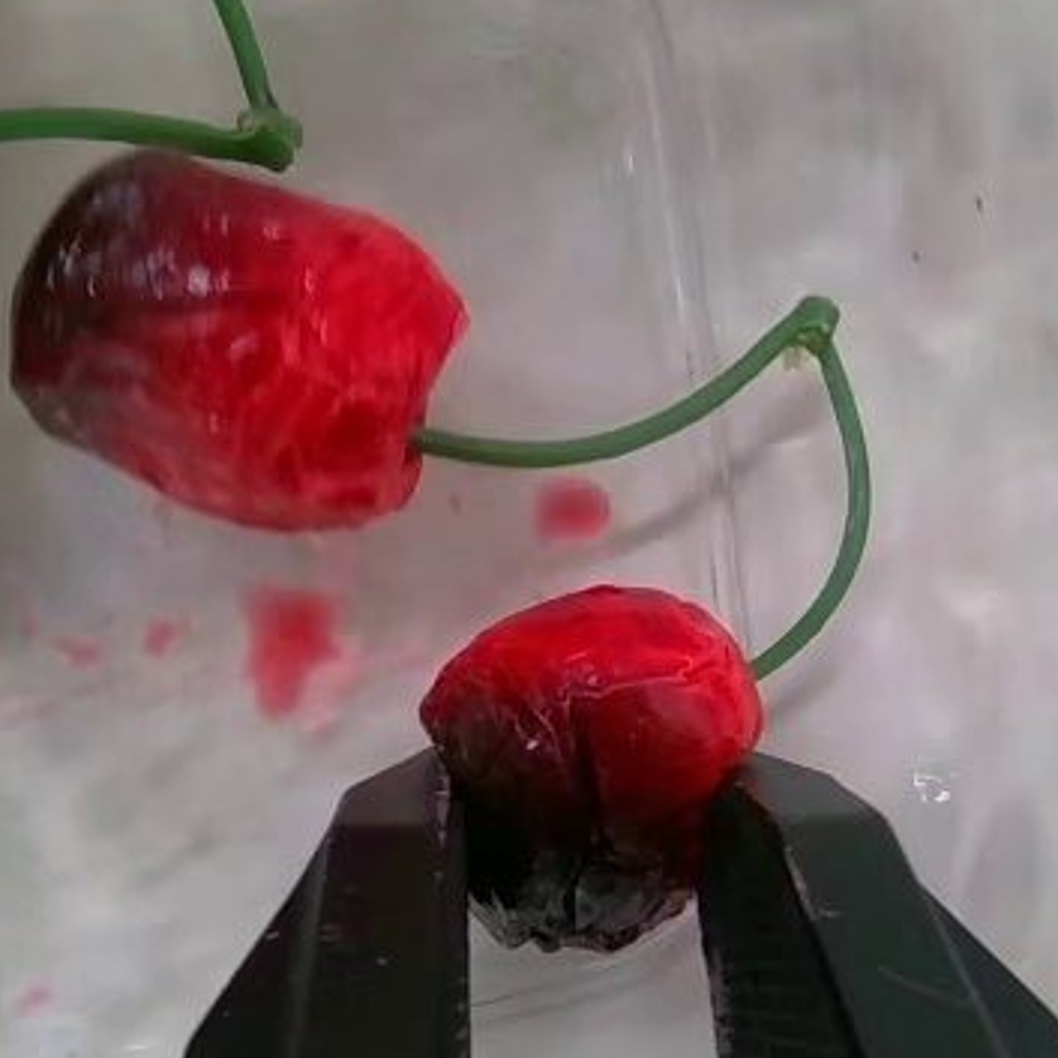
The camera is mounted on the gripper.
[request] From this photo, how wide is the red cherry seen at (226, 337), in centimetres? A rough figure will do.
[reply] 3 cm
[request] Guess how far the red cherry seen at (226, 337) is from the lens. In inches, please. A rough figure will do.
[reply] 3 in
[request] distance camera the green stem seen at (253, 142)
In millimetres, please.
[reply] 99 mm
